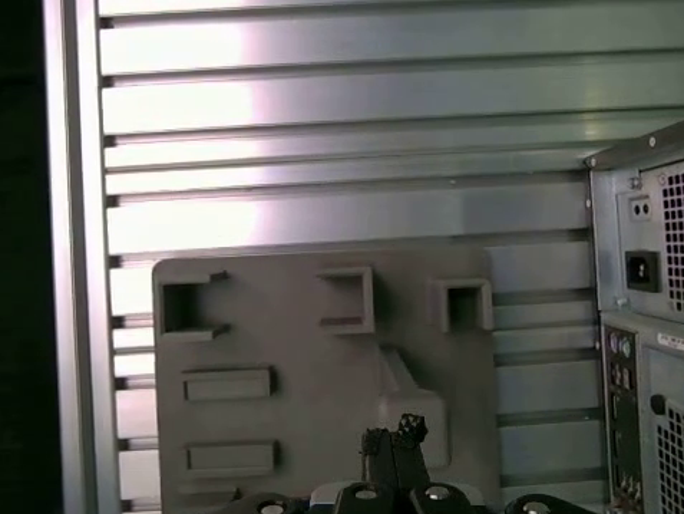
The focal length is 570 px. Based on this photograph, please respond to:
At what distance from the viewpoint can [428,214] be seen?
0.372m

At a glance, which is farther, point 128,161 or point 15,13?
point 15,13

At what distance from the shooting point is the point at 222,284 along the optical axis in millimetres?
368

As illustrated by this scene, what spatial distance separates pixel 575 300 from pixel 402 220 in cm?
12.7

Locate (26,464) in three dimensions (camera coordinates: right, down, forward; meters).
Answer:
(-0.650, 0.427, 1.195)

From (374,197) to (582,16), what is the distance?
0.612ft

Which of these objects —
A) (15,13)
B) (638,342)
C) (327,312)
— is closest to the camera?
(638,342)

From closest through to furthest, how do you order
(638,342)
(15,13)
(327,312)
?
(638,342), (327,312), (15,13)

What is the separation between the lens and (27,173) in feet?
3.888

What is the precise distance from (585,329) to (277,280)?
0.675 feet

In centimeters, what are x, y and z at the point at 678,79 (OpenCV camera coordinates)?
(22.8, -12.0, 36.9)

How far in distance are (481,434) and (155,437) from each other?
21.1 cm

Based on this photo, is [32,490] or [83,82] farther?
[32,490]

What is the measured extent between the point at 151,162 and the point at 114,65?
2.74 inches

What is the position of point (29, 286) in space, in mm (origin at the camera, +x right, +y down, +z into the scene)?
(-650, 60, 1191)

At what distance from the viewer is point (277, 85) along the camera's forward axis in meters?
0.371

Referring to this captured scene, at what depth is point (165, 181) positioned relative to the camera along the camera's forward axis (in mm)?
373

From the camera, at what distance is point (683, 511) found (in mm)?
284

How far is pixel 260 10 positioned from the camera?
0.370 m

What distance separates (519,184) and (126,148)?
0.261 metres

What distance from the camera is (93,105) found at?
1.219 ft

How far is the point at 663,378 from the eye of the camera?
29.5cm

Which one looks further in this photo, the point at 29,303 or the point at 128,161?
the point at 29,303
